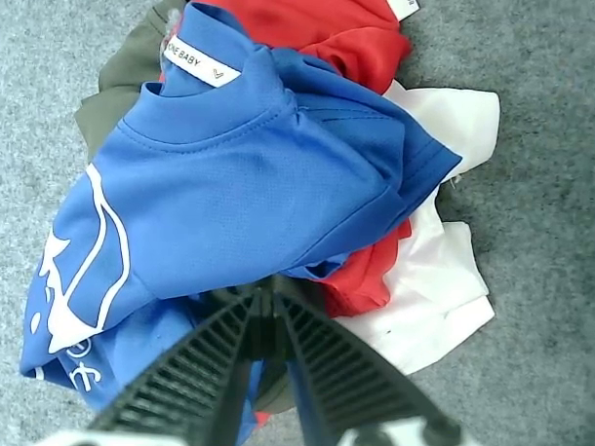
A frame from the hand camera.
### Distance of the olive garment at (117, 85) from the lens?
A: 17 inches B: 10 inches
B: 10 inches

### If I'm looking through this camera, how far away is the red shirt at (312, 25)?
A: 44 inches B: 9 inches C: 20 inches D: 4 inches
B: 9 inches

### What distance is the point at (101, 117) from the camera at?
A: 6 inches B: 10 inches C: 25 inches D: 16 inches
B: 10 inches

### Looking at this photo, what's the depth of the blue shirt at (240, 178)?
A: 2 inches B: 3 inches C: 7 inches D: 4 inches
C: 7 inches

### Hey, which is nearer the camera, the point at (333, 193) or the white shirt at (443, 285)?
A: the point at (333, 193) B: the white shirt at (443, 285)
A: the point at (333, 193)

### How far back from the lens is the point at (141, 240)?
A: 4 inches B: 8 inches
B: 8 inches

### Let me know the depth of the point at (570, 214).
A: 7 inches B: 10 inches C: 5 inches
B: 10 inches

